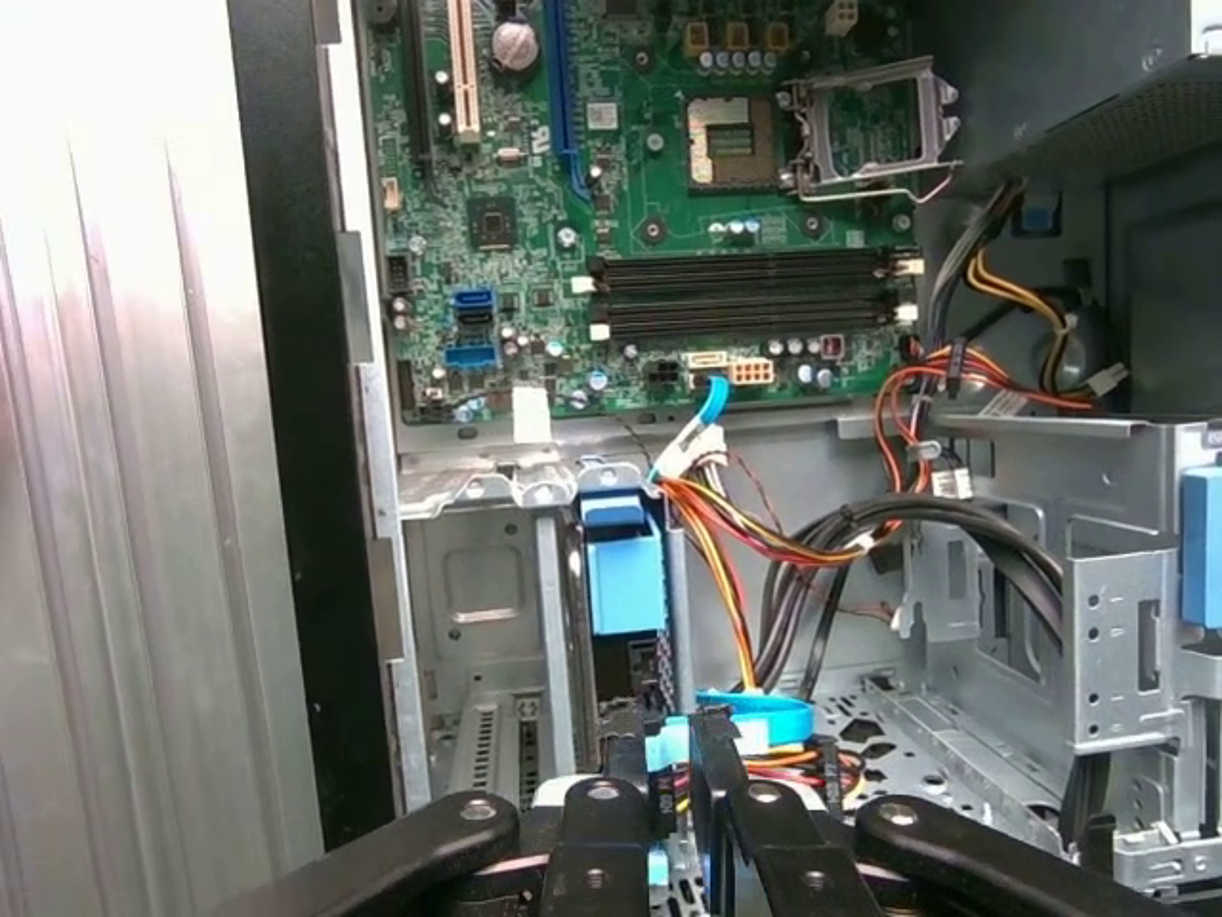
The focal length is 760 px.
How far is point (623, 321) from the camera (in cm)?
34.4
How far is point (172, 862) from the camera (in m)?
0.368
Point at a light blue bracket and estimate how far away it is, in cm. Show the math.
Location: (625, 562)
Endpoints: (618, 493), (632, 631)
Apparent size = √((632 - 618)² + (631 - 493)²) = 139 px
Actual size ≈ 4.0 cm
Distance = focal length · actual size / apparent size = 760 · 4.0 / 139 = 21.9 cm
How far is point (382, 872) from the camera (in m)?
0.092
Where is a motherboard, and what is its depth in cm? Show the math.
Location: (646, 199)
Endpoints: (382, 212), (911, 212)
Apparent size = 911 - 382 = 529 px
Actual size ≈ 24.7 cm
Distance = focal length · actual size / apparent size = 760 · 24.7 / 529 = 35.5 cm
